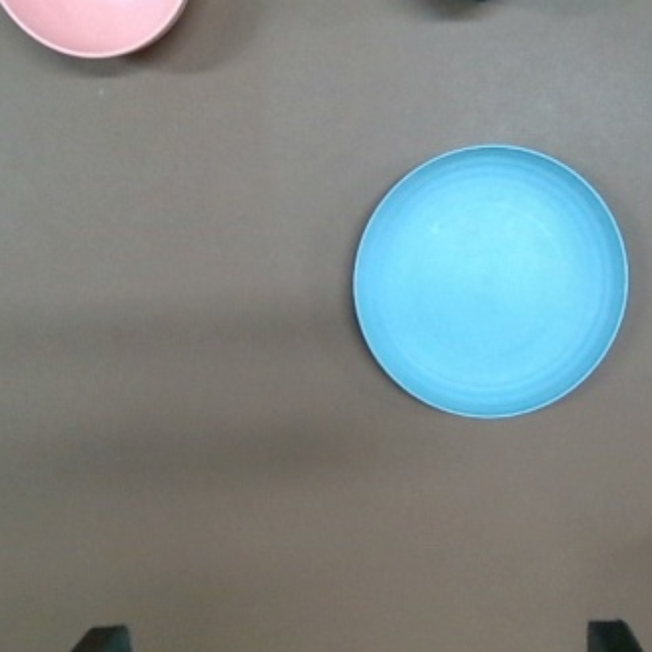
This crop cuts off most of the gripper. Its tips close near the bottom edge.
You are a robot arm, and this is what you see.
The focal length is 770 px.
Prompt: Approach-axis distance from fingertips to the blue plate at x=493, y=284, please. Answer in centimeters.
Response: 42.2 cm

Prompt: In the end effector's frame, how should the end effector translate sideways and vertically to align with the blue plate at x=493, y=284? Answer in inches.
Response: right by 2.9 in, up by 2.4 in

